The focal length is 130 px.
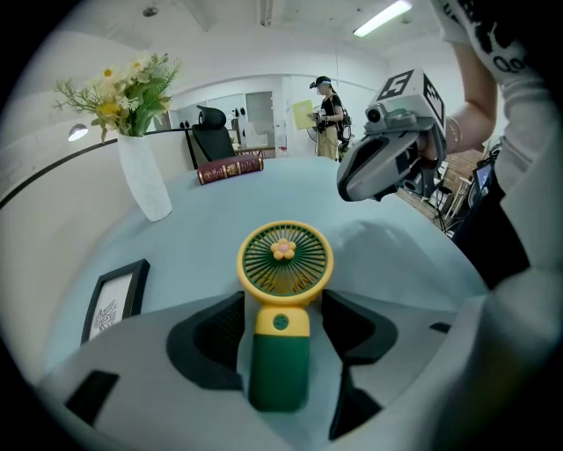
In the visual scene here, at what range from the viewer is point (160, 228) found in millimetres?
207

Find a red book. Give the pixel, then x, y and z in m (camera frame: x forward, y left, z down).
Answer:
(231, 168), at (0.401, 0.165, -0.192)

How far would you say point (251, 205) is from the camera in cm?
25.1

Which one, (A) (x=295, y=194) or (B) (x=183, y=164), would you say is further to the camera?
(B) (x=183, y=164)

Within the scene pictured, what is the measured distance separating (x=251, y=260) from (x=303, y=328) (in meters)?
0.058

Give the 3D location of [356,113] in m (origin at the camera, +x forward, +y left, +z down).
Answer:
(2.330, -1.775, -2.707)

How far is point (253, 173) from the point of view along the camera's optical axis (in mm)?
423

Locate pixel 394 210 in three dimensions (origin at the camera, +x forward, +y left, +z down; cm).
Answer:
(21.9, -22.6, -3.2)

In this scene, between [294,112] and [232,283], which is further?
[294,112]

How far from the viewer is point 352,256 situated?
0.476ft

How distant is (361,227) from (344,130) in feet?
5.856

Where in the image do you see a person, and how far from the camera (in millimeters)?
[330,114], 1226 millimeters

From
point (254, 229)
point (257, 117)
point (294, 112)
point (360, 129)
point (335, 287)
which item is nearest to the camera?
point (335, 287)

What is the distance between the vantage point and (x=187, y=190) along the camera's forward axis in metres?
0.356

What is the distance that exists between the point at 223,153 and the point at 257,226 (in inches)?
38.10

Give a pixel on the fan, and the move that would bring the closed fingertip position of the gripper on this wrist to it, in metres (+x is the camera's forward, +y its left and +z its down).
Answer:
(283, 263), offset (-0.015, 0.007, -0.026)

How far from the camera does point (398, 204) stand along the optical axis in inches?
9.33

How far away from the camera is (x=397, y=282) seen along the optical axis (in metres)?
0.111

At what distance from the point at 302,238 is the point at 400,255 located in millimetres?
144

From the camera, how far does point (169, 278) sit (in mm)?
126
